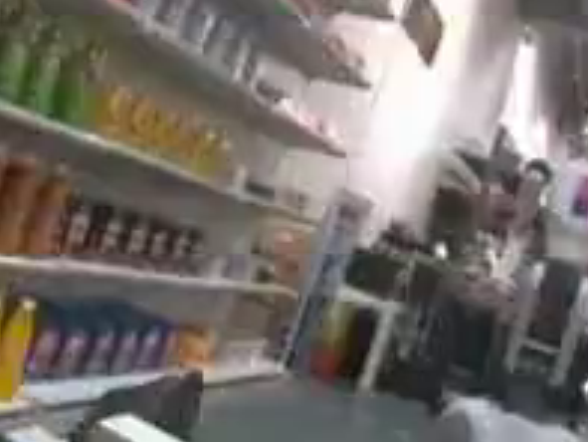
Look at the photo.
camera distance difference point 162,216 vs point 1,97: 139 centimeters
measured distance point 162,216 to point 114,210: 40 centimeters
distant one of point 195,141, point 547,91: Point 547,91
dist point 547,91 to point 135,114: 497 centimeters
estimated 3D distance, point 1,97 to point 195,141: 131 centimeters
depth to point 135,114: 290 centimeters
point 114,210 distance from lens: 309 centimeters
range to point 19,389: 264 centimeters
